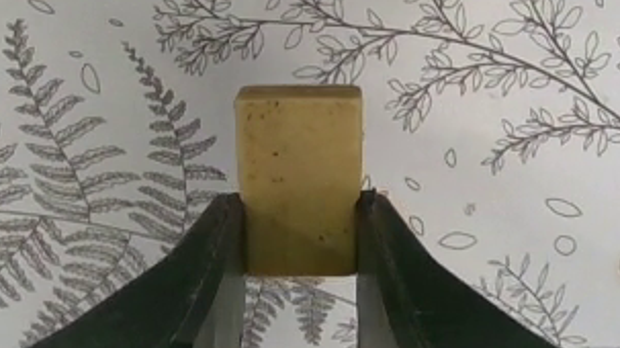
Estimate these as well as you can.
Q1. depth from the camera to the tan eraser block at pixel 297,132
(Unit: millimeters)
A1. about 138 millimeters

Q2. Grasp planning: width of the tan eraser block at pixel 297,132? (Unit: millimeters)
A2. about 21 millimeters

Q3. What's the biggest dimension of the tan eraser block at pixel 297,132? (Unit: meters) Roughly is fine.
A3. about 0.03 meters

